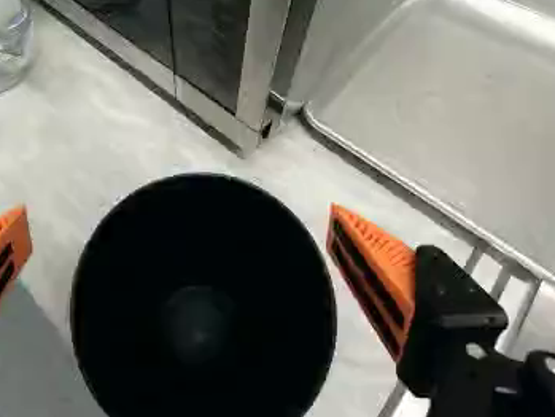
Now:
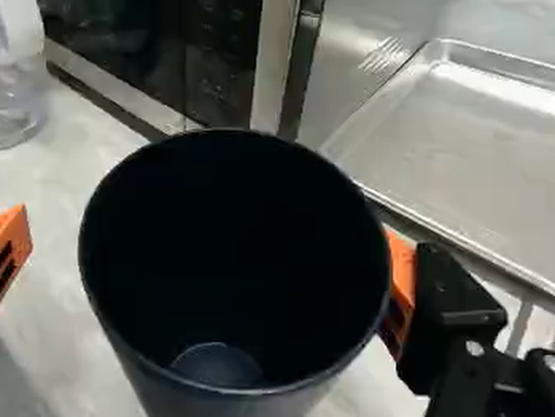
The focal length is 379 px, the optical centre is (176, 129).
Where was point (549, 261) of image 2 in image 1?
[507, 213]
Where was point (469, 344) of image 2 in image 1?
on the gripper
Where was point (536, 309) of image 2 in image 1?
[483, 258]
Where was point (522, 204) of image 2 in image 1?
[497, 154]
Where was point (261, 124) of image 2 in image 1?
[249, 97]
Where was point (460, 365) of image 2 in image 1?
on the gripper
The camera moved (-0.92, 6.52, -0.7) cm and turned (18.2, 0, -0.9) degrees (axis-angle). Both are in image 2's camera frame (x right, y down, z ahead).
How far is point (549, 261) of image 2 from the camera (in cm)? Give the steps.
In image 1: (507, 213)
Lens distortion: too large to triangulate
Estimated depth ≈ 26.9 cm
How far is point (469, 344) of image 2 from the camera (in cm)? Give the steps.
In image 1: it moves with the camera, so can't triangulate
Estimated depth ≈ 10.5 cm
